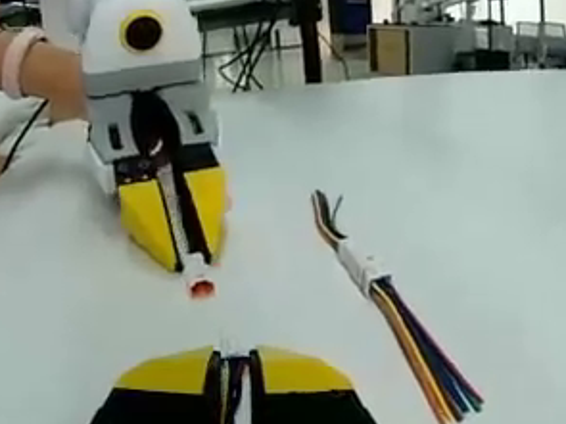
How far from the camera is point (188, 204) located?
201mm

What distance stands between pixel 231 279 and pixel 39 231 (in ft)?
0.456

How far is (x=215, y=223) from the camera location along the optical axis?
19.0 cm

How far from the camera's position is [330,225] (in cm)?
21.3

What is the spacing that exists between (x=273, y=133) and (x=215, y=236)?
0.216 m

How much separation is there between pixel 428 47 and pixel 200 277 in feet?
16.481

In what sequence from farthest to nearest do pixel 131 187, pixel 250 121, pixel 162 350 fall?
pixel 250 121 → pixel 131 187 → pixel 162 350

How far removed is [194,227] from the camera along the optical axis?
0.197 meters

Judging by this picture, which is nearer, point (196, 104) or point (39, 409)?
point (39, 409)

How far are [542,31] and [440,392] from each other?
5497 mm

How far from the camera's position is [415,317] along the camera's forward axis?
0.140 meters

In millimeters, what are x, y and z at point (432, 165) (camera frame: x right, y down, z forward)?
(111, -32, 286)

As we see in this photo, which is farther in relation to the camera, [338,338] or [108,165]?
[108,165]

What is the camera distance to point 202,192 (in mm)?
198

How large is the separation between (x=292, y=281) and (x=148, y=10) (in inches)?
6.74

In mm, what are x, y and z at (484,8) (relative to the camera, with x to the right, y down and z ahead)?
(2880, -2664, 4590)

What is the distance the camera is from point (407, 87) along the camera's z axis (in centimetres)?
56.5

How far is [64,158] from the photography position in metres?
0.363

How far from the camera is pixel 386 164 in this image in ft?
0.967

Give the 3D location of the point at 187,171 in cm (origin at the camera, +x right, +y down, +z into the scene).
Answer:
(-4.9, -2.1, 20.4)

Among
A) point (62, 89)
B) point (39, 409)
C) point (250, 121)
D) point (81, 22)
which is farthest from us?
point (250, 121)

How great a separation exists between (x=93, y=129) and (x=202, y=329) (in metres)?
0.143
